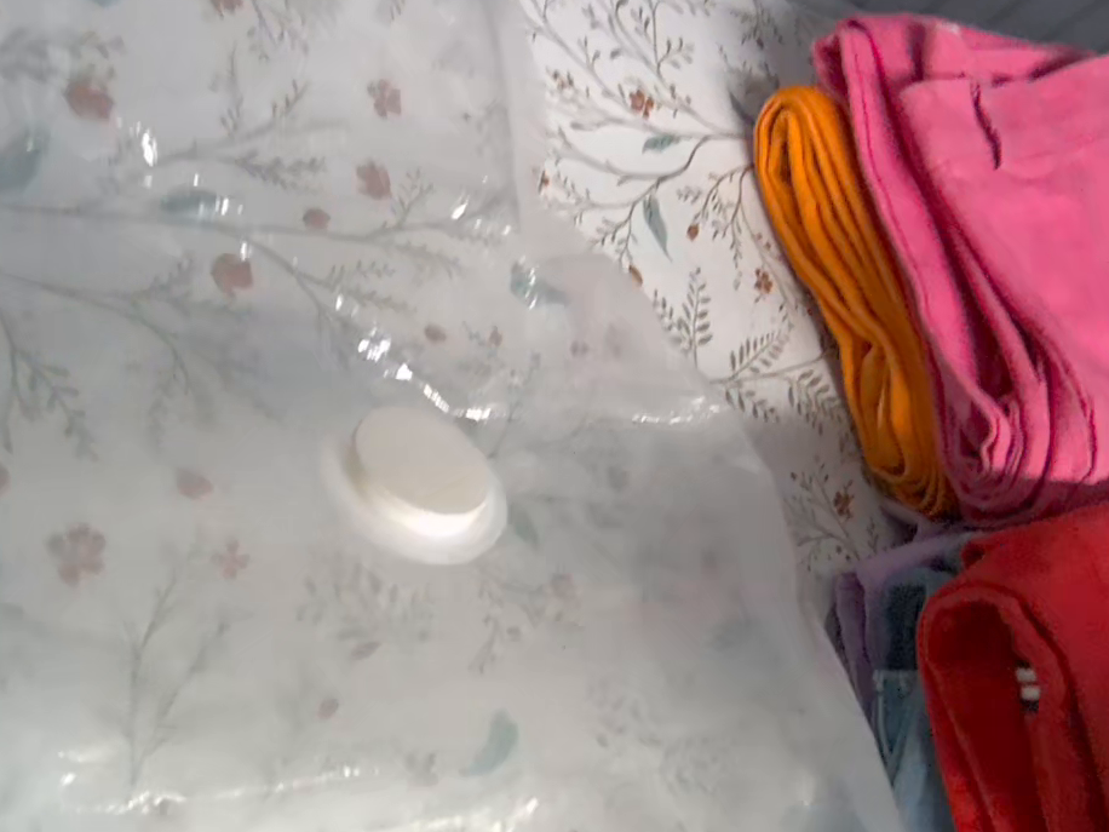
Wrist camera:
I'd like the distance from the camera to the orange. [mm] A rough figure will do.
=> Estimated at 410 mm.
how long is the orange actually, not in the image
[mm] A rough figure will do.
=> My estimate is 216 mm.
